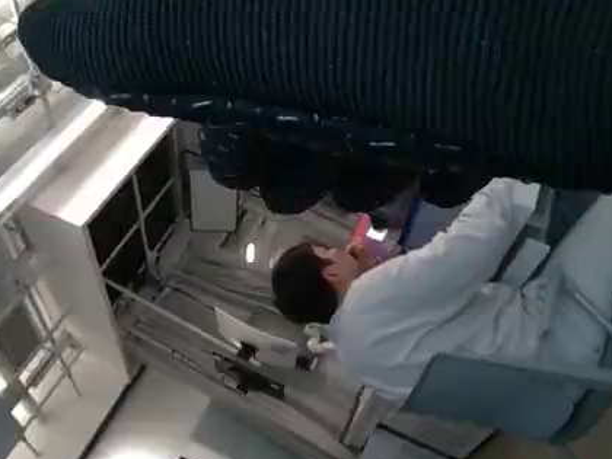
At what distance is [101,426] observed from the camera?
173.26 inches

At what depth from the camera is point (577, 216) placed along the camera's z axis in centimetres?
156.8

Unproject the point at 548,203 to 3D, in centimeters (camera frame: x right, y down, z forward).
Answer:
(61.9, -6.6, 151.3)

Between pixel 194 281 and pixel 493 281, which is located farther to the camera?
pixel 194 281

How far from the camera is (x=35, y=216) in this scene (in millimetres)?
3214

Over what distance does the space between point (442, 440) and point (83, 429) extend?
265.9cm

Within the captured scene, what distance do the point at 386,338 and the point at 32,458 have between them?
382.7 cm

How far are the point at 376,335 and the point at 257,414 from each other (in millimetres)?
3136

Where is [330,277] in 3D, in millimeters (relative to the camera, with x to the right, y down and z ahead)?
(63, 128, 1546)

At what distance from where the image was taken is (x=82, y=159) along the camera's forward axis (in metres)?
3.372

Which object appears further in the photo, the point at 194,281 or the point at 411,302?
the point at 194,281

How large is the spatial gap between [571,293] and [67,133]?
248.1cm

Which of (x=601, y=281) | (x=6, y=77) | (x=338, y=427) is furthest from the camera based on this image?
(x=338, y=427)

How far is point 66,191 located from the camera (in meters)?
3.227

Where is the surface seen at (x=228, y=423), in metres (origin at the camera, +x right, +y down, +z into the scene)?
(-0.611, 1.521, 4.501)

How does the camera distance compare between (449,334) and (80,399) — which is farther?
(80,399)

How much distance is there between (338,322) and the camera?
148.0cm

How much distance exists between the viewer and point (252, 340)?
3.569 m

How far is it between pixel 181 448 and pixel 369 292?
3484 mm

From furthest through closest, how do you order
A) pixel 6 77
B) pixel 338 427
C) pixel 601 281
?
pixel 338 427, pixel 6 77, pixel 601 281

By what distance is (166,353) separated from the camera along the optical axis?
15.054 feet

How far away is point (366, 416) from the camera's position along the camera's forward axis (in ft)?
13.140

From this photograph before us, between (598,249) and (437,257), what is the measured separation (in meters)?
0.372
